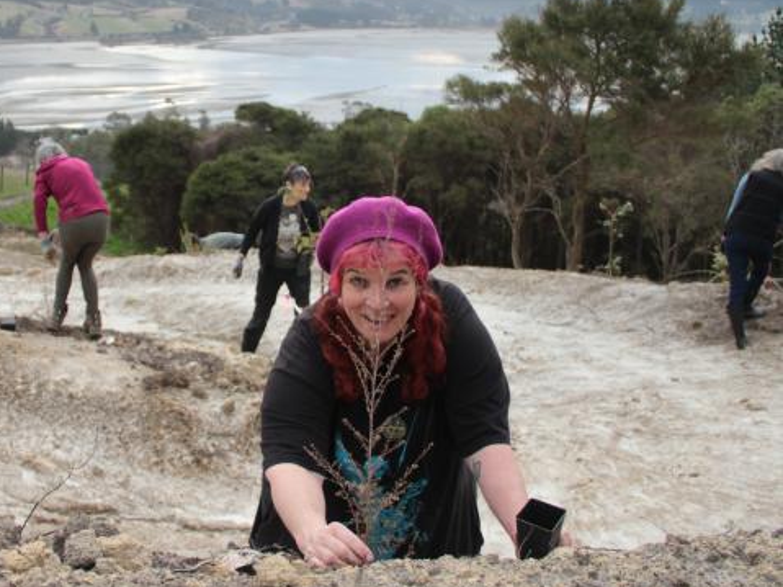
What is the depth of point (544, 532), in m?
2.467
